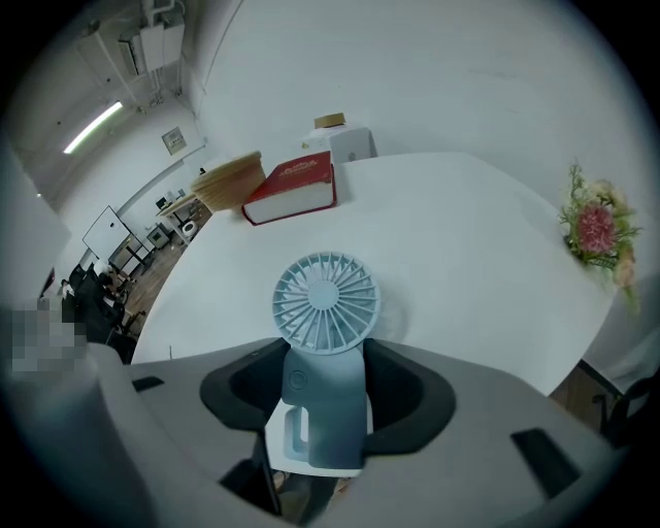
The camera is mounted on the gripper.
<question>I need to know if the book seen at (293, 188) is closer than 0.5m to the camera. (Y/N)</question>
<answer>Y</answer>
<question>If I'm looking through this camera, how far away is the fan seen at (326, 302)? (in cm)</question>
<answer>9.9cm</answer>
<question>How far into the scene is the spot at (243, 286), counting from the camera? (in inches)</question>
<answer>8.2in</answer>
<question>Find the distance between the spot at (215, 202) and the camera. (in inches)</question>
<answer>10.9in</answer>
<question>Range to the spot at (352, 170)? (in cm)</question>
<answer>39.6cm</answer>
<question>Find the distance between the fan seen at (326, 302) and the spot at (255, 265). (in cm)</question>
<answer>17.6cm</answer>
